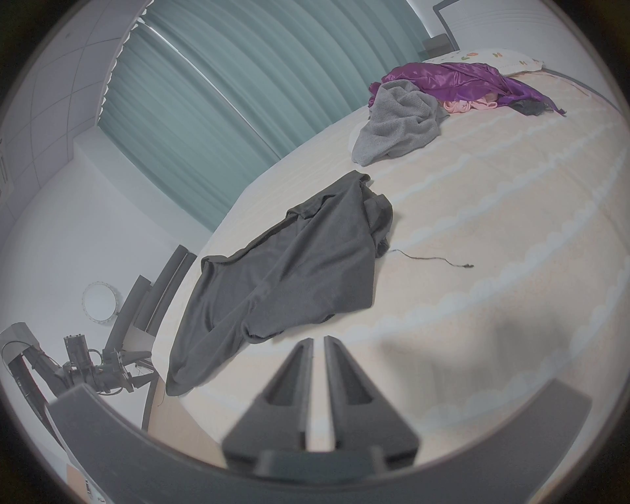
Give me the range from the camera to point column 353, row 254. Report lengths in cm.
16.5 centimetres.
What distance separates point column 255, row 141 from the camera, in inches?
53.9 inches.
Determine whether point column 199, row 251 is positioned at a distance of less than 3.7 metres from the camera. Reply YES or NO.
YES.
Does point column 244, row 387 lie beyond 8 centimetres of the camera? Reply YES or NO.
YES.
